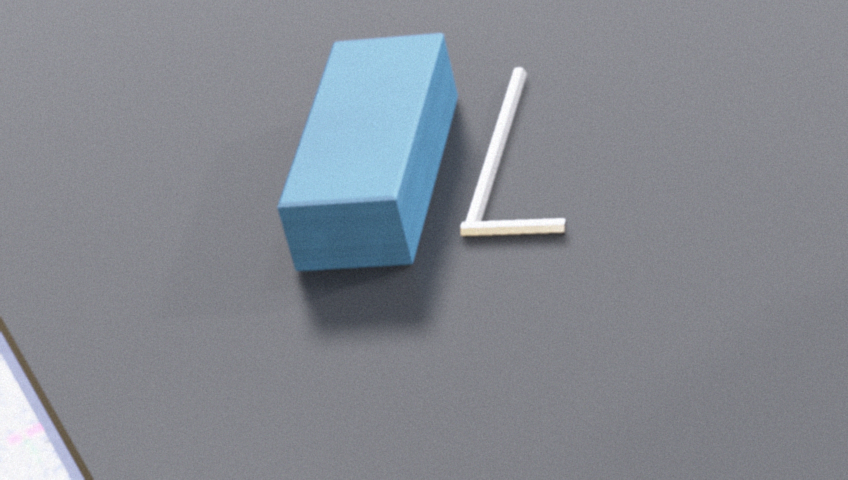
Question: Need depth of the hex key seen at (488, 176) from the camera. In centimetres, please. Tell me briefly.
Answer: The hex key seen at (488, 176) sits 76.1 cm from the camera.

Question: Need depth of the block seen at (369, 154) from the camera. In centimetres, please. Tell me briefly.
Answer: The block seen at (369, 154) sits 74.5 cm from the camera.

Question: Need depth of point (365, 251) from the camera. In centimetres, please. Tell me briefly.
Answer: Point (365, 251) sits 73.9 cm from the camera.

Question: Need depth of point (413, 237) from the camera. In centimetres, please. Tell me briefly.
Answer: Point (413, 237) sits 74.2 cm from the camera.

